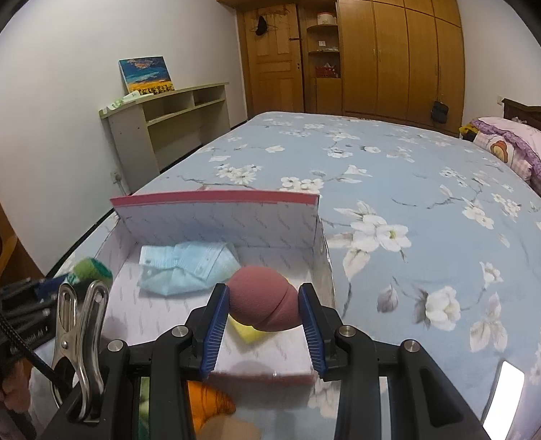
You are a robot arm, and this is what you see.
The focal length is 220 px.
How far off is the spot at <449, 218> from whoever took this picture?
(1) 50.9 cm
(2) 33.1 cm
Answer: (2)
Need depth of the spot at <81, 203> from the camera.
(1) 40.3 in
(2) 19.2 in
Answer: (1)
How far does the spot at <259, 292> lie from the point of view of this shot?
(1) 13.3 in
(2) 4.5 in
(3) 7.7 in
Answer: (2)
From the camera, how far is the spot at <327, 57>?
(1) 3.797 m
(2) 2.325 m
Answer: (2)
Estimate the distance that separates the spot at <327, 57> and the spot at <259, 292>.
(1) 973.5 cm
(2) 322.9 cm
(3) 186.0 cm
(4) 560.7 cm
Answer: (2)
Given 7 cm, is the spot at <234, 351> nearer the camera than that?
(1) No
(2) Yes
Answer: (1)
